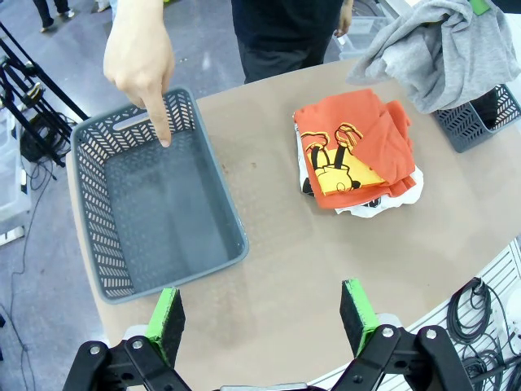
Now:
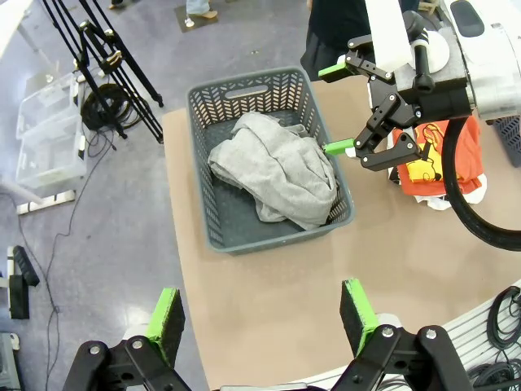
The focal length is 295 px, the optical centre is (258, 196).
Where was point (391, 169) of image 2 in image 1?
[303, 181]
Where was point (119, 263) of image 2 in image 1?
[74, 295]
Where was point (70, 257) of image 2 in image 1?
[28, 294]
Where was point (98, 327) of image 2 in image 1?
[66, 361]
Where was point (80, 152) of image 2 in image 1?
[22, 187]
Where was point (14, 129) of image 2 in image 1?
out of view
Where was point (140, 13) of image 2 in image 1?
[71, 33]
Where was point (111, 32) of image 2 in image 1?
[31, 64]
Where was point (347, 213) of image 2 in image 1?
[242, 247]
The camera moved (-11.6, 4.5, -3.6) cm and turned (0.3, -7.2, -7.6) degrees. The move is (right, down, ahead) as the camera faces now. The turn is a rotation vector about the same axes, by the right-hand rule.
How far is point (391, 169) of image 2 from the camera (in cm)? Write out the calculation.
Match in image 1: (303, 181)
Lens distortion: too large to triangulate
Depth ~ 54.6 cm
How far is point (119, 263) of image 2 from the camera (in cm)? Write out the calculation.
Match in image 1: (74, 295)
Lens distortion: too large to triangulate
Depth ~ 138.8 cm
